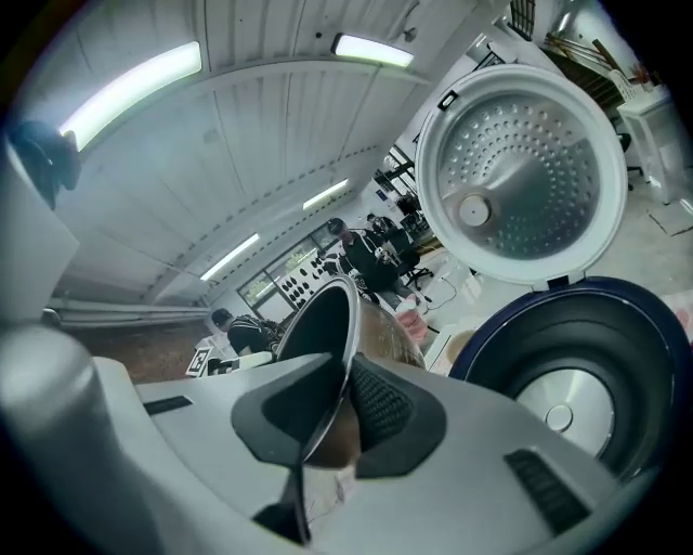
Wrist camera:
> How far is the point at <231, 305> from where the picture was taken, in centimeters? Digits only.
371.6
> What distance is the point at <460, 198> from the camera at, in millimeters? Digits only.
187
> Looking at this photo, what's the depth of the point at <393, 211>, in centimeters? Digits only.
550.1
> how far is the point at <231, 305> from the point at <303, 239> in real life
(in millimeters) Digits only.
2733
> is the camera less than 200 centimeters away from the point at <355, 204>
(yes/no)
No.
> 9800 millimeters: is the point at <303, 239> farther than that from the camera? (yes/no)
No.
